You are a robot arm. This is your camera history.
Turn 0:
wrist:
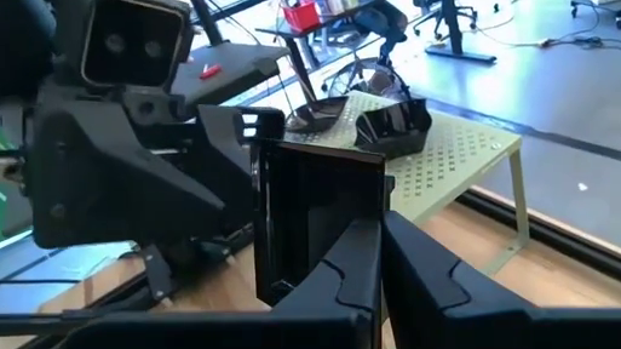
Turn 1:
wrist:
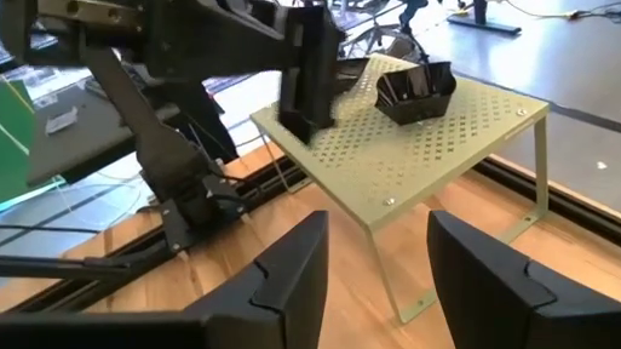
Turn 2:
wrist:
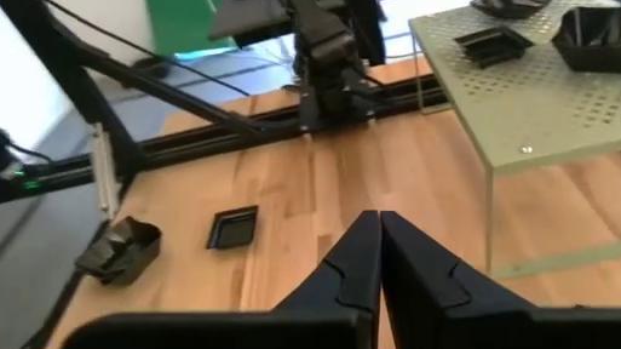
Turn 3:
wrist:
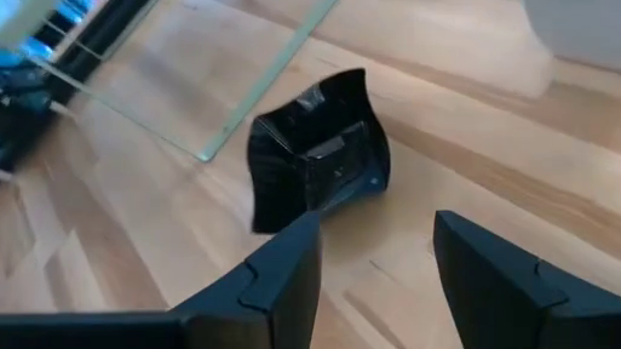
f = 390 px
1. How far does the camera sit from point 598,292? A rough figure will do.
~6 centimetres
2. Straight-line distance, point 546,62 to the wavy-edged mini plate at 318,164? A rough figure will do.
~14 centimetres
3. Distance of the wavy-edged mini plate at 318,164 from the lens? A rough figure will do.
~24 centimetres
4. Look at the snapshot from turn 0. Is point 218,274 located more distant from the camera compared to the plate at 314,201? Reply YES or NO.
YES
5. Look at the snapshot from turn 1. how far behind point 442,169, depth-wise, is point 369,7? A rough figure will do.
~242 centimetres
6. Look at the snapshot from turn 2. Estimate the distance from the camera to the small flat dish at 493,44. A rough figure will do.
~39 centimetres
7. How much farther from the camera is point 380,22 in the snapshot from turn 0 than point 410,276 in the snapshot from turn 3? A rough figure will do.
236 centimetres
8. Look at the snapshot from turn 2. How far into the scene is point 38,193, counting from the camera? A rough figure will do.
~74 centimetres
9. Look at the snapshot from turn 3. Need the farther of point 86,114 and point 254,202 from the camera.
point 86,114
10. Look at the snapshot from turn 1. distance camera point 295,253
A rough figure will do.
~8 centimetres
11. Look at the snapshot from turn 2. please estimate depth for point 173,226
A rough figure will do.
~57 centimetres
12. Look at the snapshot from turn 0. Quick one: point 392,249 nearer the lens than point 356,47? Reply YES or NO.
YES
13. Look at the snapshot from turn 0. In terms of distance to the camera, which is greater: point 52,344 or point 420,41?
point 420,41
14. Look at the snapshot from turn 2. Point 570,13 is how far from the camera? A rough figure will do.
~35 centimetres
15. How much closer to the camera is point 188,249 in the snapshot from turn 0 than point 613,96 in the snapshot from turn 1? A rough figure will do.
127 centimetres
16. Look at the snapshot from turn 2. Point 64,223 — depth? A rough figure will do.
~65 centimetres
